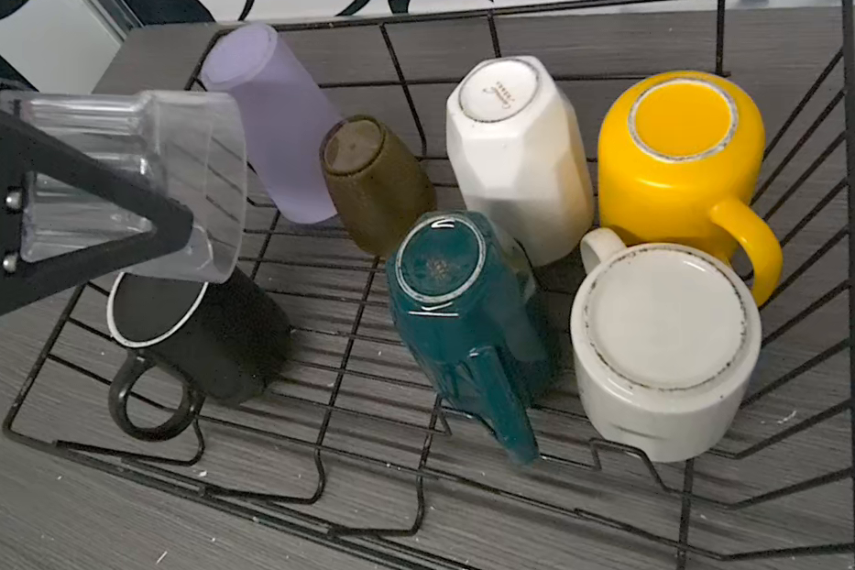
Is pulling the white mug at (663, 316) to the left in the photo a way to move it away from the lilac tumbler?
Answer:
No
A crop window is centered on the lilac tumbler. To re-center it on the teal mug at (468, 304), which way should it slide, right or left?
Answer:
Right
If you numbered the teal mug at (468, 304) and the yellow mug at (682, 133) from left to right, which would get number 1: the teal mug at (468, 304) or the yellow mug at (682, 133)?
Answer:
The teal mug
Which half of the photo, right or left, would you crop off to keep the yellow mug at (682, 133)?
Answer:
Left
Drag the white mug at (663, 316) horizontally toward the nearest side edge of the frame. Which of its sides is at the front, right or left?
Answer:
Right
